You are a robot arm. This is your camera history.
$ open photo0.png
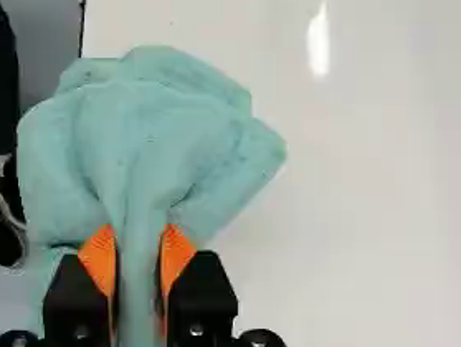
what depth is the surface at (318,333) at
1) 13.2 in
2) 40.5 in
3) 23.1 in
1)
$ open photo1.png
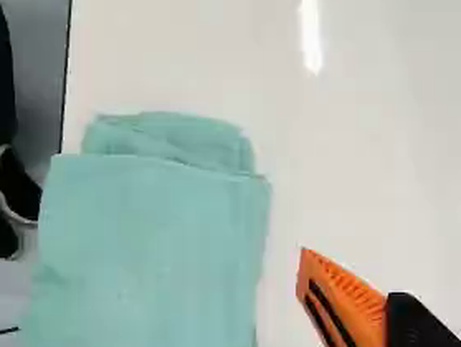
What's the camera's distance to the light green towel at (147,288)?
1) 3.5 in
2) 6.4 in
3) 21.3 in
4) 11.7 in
4)
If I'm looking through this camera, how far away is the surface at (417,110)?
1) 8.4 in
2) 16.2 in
2)
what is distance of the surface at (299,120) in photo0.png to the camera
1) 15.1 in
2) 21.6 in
1)
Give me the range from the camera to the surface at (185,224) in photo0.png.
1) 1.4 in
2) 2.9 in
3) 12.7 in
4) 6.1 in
4)
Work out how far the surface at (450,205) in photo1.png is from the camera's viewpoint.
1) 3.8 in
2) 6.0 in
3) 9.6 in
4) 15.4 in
4)
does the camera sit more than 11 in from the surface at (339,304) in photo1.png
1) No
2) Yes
1)
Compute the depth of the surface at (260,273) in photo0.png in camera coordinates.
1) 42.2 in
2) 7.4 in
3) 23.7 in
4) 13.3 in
4)
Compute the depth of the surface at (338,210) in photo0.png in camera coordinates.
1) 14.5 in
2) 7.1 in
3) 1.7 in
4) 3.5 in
1)
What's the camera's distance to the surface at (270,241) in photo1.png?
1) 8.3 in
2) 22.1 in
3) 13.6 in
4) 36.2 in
3)
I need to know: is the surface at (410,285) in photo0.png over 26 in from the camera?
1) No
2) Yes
1)
